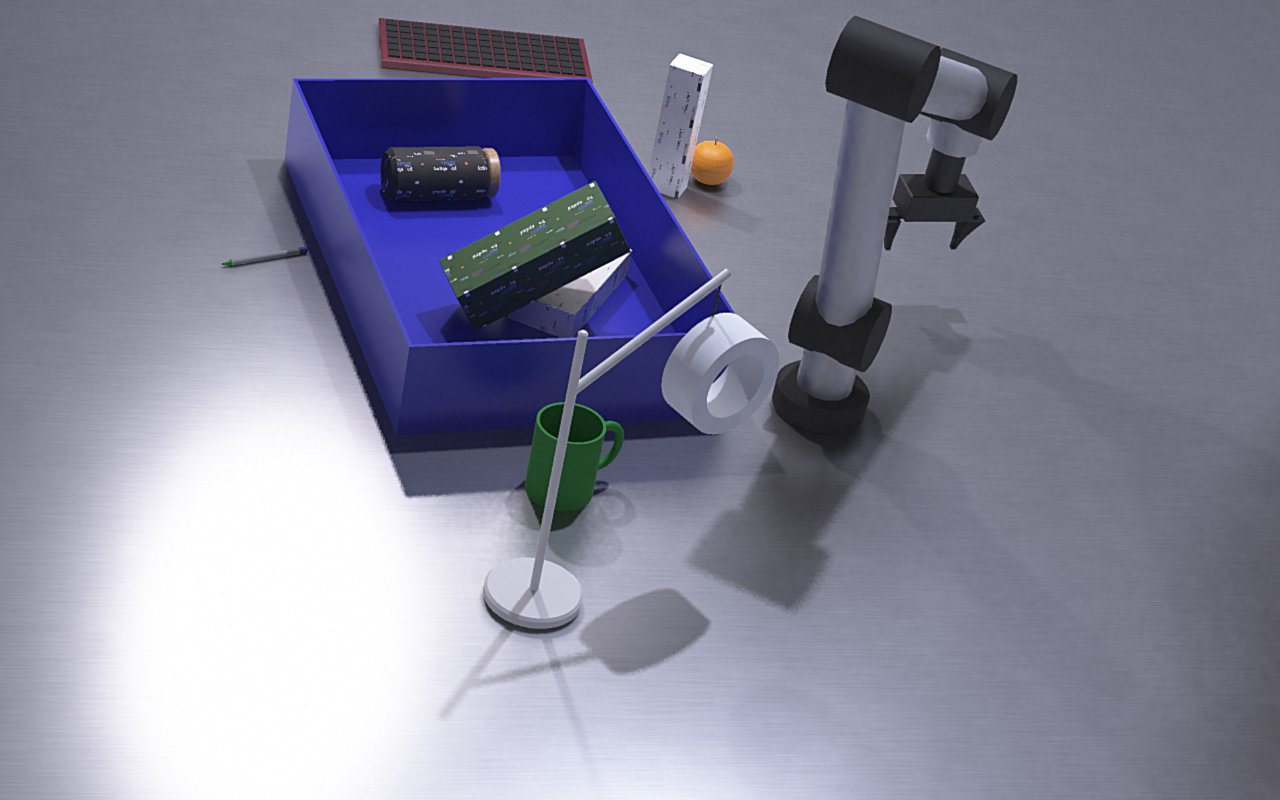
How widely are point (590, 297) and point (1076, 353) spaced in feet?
2.113

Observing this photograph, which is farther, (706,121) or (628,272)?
(706,121)

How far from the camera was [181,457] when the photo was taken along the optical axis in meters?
2.608

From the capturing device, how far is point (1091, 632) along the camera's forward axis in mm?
2635

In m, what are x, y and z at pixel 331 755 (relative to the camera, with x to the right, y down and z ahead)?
(-0.289, 0.333, 2.279)

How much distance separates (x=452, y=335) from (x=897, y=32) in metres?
0.681

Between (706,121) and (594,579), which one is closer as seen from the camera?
(594,579)

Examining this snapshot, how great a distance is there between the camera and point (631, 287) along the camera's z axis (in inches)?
119.82

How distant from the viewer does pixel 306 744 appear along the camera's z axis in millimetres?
2285

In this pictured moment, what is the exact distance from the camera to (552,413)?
8.710ft

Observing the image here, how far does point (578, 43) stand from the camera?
3.541 metres

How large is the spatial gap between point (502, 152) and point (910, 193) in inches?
22.91

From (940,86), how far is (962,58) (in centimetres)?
27.5

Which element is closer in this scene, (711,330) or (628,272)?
(711,330)

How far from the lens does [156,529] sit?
8.212ft

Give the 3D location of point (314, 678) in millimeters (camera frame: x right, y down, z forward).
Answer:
(-316, 271, 2361)

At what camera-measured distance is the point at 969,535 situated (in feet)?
8.997

